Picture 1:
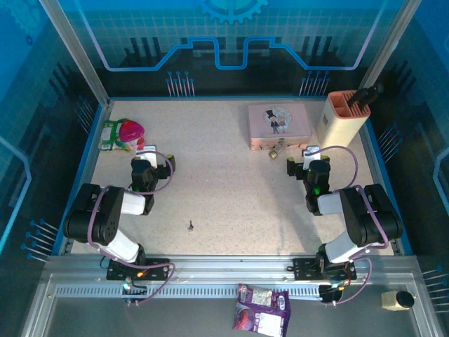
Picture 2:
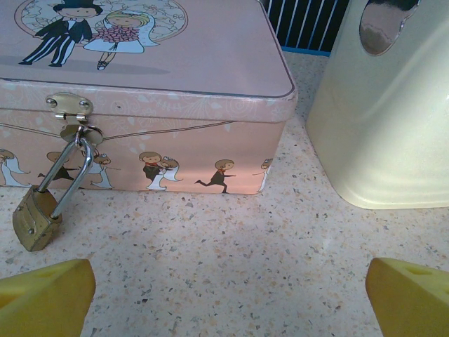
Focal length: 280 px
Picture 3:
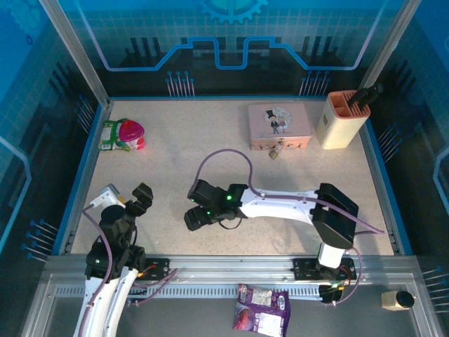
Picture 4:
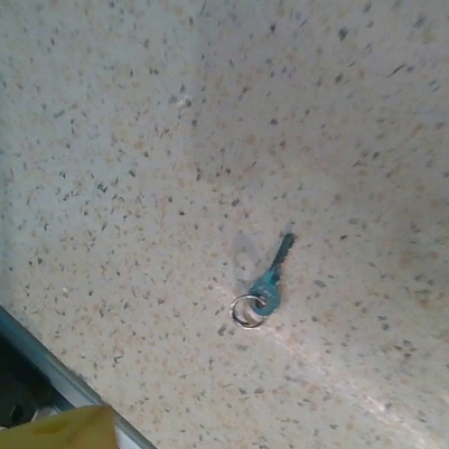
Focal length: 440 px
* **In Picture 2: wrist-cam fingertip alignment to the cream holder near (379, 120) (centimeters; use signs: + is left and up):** (-9.3, 2.6)
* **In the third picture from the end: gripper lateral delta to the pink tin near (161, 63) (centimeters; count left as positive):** 3.9
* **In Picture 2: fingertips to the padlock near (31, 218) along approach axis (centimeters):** 5.9
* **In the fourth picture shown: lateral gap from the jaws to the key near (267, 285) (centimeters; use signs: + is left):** 0.6
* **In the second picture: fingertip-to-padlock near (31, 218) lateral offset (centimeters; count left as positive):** 11.3
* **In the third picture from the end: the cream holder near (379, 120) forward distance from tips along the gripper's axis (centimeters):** 9.7
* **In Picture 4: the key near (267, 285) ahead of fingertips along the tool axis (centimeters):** 8.4
